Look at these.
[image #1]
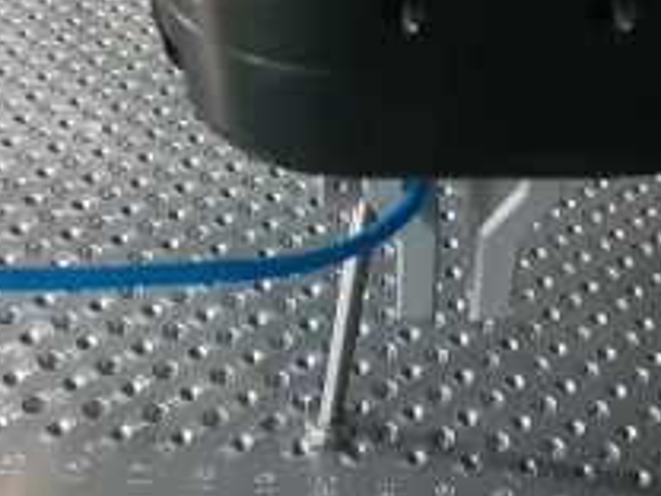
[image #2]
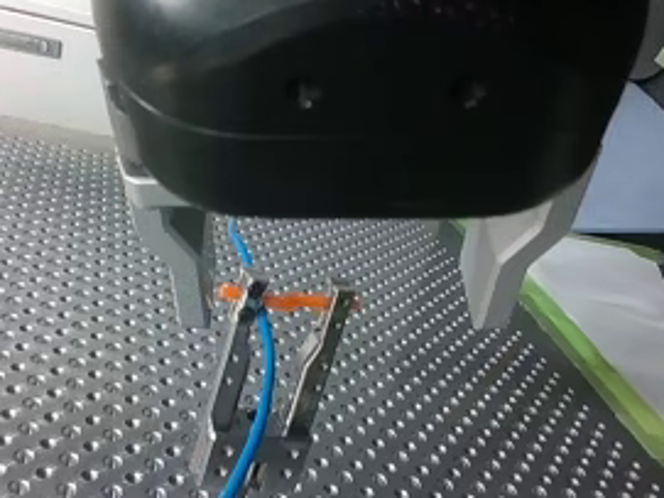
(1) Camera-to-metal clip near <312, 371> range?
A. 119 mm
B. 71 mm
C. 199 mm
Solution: C.
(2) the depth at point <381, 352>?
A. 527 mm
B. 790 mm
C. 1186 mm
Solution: A.
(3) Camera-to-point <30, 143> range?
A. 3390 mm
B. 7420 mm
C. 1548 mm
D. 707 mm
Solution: D.
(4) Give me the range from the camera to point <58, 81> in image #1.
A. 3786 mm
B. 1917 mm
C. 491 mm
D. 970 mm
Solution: C.
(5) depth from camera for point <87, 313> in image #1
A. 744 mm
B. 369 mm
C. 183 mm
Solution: B.
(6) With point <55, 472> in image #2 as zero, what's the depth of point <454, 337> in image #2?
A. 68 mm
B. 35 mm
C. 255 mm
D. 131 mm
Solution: C.
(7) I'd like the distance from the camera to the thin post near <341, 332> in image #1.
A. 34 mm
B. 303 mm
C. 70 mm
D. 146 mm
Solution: B.
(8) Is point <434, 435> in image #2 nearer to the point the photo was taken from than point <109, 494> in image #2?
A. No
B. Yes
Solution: A.
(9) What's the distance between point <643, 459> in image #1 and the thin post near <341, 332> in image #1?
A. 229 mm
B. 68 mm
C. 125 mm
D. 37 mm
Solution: C.
